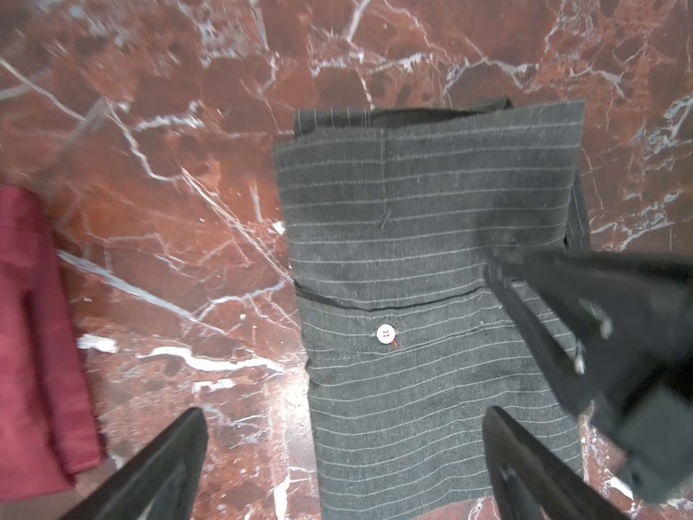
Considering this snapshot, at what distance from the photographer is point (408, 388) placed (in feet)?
0.704

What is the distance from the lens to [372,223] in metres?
0.189

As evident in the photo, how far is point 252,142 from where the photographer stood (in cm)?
24.3

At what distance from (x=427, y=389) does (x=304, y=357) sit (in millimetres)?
105

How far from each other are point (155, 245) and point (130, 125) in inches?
3.69

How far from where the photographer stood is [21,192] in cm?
20.5

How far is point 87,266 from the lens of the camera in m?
0.246

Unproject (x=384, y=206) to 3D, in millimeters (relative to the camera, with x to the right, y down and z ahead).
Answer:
(24, -32, 186)

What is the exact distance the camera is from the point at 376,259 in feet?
0.636

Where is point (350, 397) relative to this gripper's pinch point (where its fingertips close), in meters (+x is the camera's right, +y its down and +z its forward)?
(0.004, 0.045, 0.122)

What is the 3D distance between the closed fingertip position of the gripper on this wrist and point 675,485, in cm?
11.7

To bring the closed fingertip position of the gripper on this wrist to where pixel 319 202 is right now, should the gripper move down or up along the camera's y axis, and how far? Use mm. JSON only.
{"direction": "up", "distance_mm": 85}

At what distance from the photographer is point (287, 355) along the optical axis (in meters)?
0.255

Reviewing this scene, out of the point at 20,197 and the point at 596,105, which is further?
the point at 596,105

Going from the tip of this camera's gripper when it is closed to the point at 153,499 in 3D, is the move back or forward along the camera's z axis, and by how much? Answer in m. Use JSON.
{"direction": "back", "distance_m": 0.023}

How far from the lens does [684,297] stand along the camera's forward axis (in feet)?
0.342

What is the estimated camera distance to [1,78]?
235 mm

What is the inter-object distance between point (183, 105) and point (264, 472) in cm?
30.4

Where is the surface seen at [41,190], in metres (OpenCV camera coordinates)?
(-0.254, -0.054, 0.241)

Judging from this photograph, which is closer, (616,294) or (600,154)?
(616,294)

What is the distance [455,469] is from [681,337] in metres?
0.188

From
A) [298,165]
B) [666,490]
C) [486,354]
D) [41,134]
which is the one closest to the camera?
[666,490]

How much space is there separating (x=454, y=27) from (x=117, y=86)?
280 mm

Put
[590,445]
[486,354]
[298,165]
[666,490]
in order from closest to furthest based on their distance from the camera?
1. [666,490]
2. [298,165]
3. [486,354]
4. [590,445]

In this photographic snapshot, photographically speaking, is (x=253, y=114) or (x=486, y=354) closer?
(x=486, y=354)

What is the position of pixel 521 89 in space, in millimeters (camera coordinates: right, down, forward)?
(147, -133, 245)

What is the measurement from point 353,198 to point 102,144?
0.220 meters
